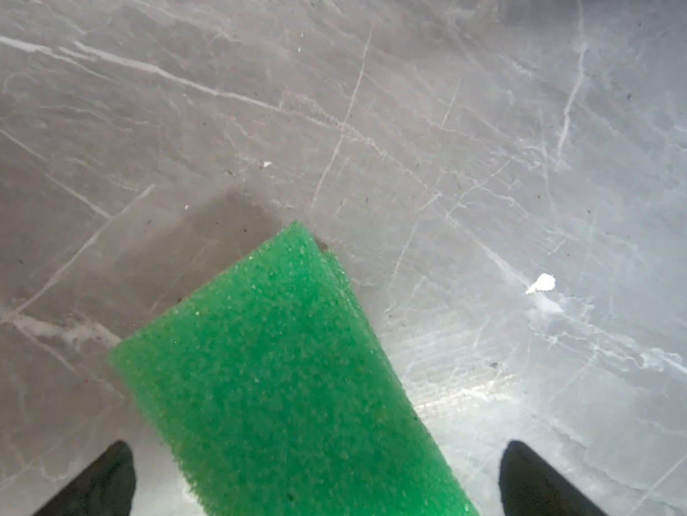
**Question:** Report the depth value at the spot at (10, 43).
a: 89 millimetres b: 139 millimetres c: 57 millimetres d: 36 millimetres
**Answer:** b: 139 millimetres

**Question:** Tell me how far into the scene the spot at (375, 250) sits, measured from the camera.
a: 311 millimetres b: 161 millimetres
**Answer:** b: 161 millimetres

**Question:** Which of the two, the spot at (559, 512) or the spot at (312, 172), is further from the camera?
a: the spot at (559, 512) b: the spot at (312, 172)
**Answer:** b: the spot at (312, 172)

